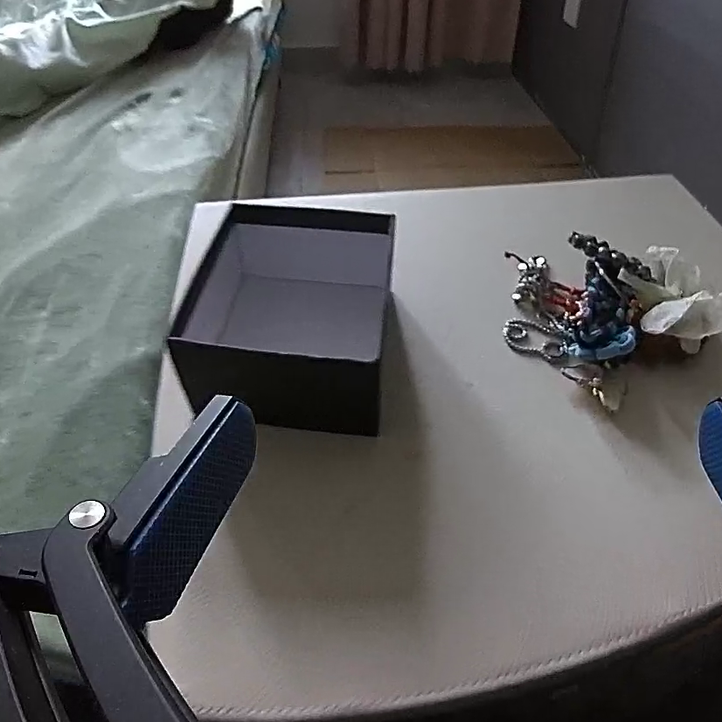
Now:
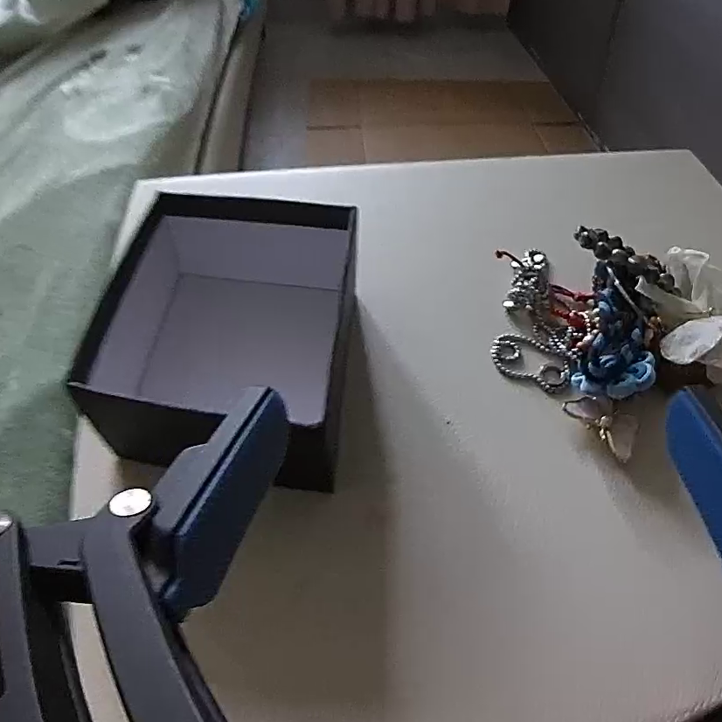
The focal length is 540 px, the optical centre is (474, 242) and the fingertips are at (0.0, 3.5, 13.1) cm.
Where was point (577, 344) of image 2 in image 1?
[572, 321]
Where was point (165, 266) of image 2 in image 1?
[233, 266]
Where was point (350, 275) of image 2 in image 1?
[390, 272]
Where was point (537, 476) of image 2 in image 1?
[542, 424]
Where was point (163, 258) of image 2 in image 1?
[232, 259]
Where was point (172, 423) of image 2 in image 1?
[264, 366]
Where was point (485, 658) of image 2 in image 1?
[503, 564]
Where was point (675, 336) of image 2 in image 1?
[651, 313]
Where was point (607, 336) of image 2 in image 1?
[594, 312]
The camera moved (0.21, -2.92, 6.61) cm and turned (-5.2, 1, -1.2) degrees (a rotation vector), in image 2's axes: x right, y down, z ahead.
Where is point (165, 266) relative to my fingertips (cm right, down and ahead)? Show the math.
In image 1: (233, 266)
Lens distortion: too large to triangulate
Estimated depth ~ 24.1 cm
Right of the camera ~ -15.6 cm
Down from the camera ~ 1.2 cm
Offset = (right, down, depth) - fingertips = (-15.6, 1.2, 24.1) - (0.0, 3.5, 13.1) = (-15.6, -2.3, 11.0) cm
If I closed now, would that point be between the fingertips? no
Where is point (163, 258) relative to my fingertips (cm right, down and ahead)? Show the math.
In image 1: (232, 259)
Lens distortion: too large to triangulate
Estimated depth ~ 23.8 cm
Right of the camera ~ -15.5 cm
Down from the camera ~ 0.8 cm
Offset = (right, down, depth) - fingertips = (-15.5, 0.8, 23.8) - (0.0, 3.5, 13.1) = (-15.5, -2.7, 10.7) cm
If I closed now, would that point be between the fingertips? no
